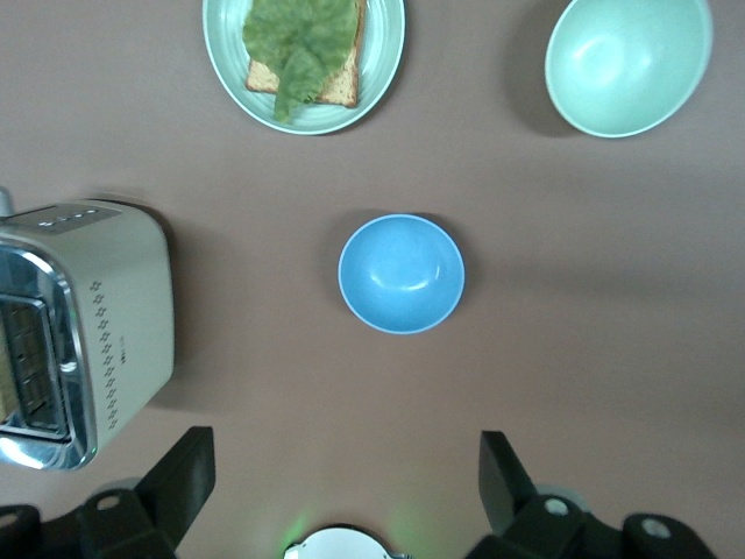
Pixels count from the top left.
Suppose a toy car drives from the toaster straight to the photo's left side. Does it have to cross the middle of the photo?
No.

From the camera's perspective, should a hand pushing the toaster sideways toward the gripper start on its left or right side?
Left.

